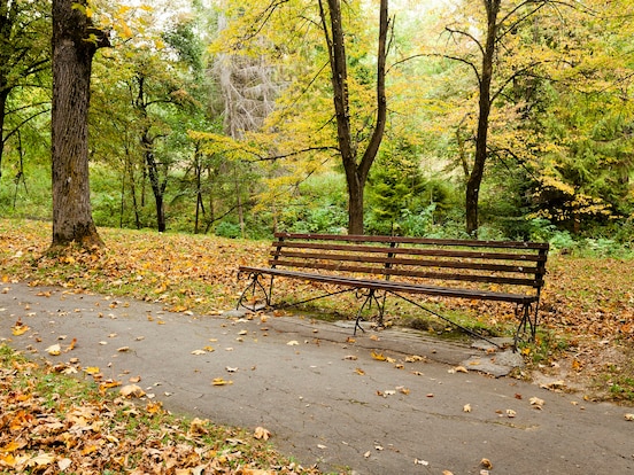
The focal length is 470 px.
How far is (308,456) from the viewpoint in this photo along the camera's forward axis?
3.12 metres

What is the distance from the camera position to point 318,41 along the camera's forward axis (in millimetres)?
12568

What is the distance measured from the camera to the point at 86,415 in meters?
3.32

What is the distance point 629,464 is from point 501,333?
2819mm

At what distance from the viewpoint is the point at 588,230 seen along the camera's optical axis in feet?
60.2

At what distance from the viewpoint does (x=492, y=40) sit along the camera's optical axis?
11534 mm

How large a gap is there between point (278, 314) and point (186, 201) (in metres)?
17.6

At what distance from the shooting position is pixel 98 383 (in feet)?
13.3

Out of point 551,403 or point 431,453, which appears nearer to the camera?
point 431,453

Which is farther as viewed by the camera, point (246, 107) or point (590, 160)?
point (246, 107)

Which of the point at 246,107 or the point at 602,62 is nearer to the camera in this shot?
the point at 602,62

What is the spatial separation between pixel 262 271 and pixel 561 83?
9.96 m

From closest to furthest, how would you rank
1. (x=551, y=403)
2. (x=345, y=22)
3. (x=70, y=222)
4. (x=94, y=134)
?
(x=551, y=403)
(x=70, y=222)
(x=345, y=22)
(x=94, y=134)

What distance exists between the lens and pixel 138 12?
17062 millimetres

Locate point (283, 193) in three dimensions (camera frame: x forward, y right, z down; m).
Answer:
(13.37, -0.97, -1.26)

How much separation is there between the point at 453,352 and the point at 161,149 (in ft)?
53.4

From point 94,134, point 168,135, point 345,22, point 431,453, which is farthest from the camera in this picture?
point 168,135

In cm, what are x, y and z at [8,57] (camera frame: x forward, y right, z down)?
(1399, -934, -544)

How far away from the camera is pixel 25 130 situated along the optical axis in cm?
1649

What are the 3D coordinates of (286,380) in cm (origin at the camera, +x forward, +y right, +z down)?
(434, -28, 132)

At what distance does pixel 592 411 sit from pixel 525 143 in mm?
12673

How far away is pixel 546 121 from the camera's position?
16.6 metres

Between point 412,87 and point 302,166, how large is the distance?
3.38m
